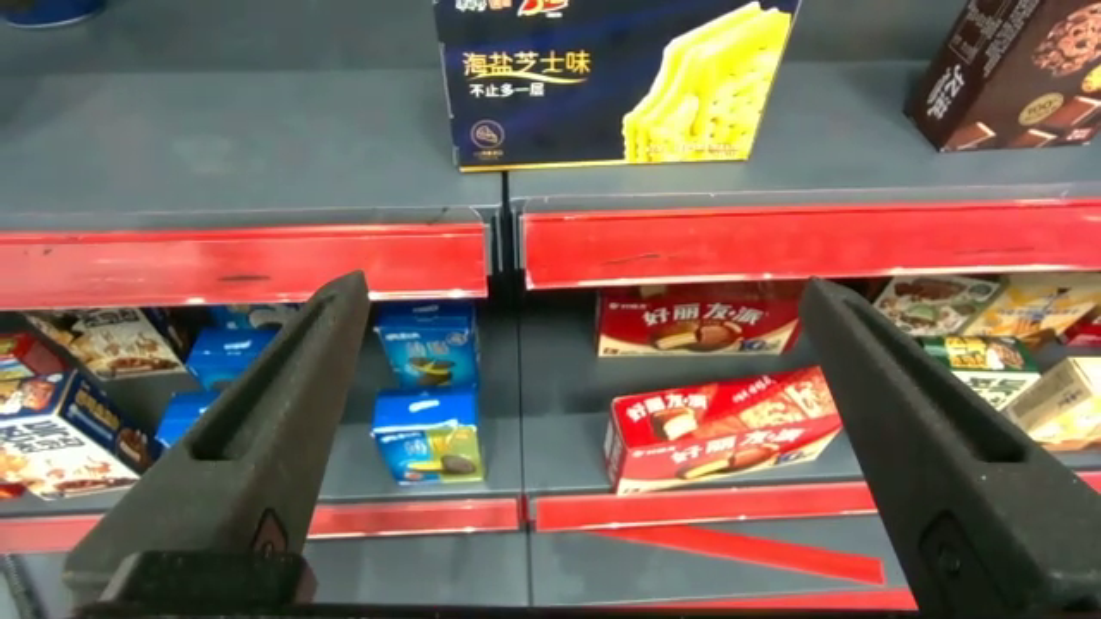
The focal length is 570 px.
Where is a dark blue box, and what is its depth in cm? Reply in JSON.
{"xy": [613, 78], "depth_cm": 28.2}
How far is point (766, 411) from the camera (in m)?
0.58
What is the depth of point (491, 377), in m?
0.72
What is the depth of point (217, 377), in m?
0.57
